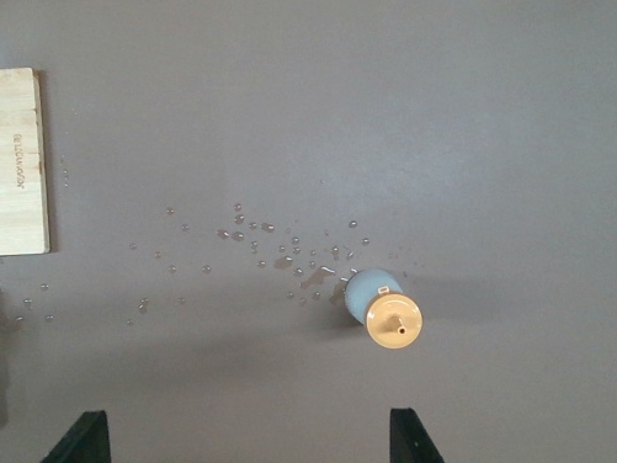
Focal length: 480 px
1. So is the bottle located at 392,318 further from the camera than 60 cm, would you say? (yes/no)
no
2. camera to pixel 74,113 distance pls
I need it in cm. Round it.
61 cm
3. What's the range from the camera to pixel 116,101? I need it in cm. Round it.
61 cm
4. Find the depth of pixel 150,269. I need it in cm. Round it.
62 cm
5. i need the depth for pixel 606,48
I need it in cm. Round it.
61 cm
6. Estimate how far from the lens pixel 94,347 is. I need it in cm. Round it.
62 cm
